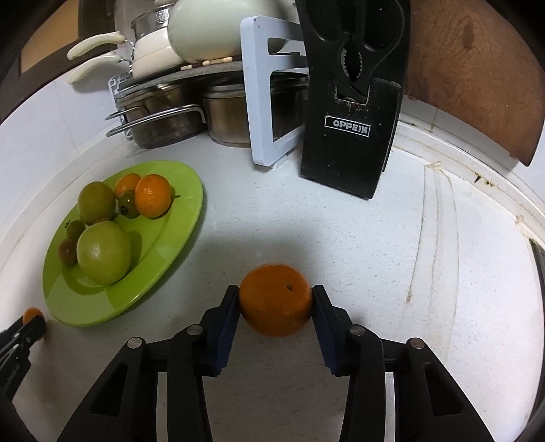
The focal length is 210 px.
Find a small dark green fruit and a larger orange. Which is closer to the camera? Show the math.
Small dark green fruit: pixel (127, 206), depth ≈ 16.7 cm
Larger orange: pixel (275, 296), depth ≈ 9.8 cm
Comparison: 9.8 < 16.7
Answer: larger orange
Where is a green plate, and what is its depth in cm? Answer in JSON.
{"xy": [150, 241], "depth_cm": 16.0}
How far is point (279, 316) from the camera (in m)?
0.095
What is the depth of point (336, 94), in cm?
14.6
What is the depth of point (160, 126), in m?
0.280
